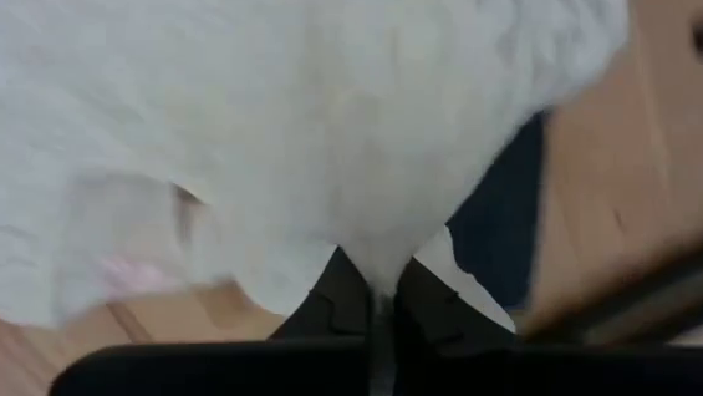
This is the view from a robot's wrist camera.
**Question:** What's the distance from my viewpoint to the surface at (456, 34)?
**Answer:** 10.1 inches

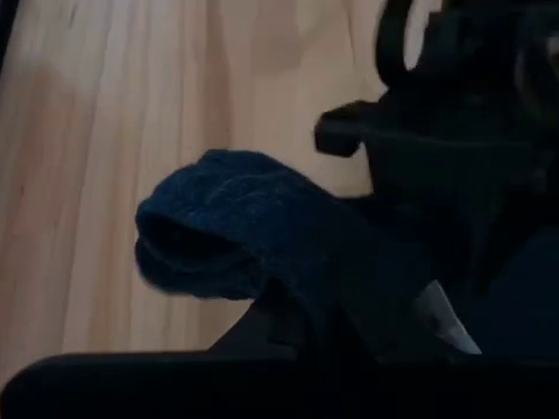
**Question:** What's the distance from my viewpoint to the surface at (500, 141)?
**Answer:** 4.7 inches

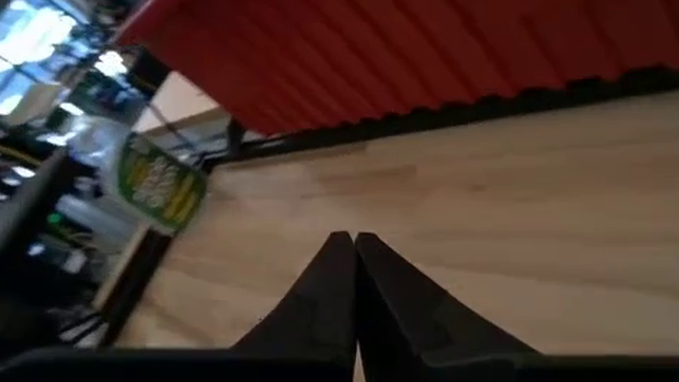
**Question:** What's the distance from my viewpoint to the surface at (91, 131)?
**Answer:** 23.5 inches

